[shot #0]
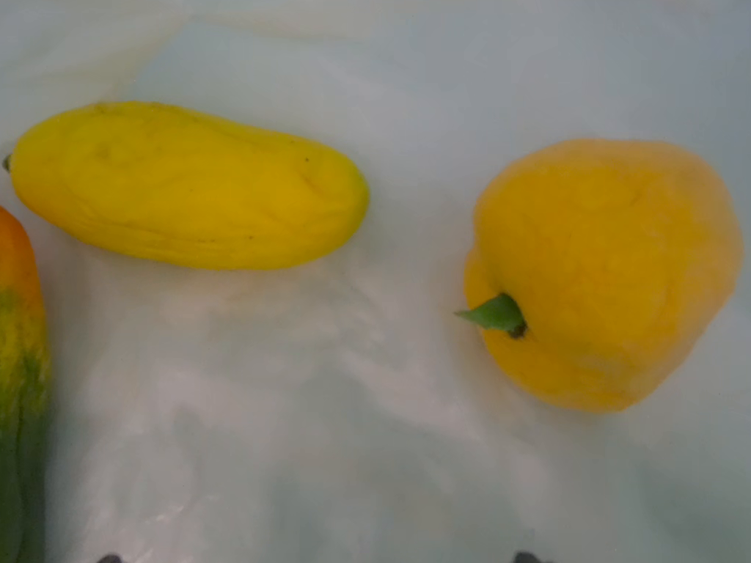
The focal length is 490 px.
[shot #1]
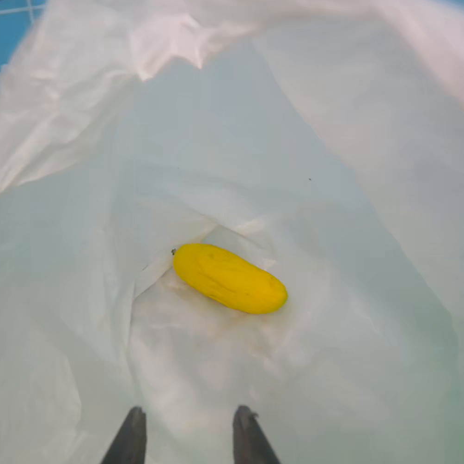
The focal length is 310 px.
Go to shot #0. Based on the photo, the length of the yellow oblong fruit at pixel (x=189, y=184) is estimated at 4 inches.
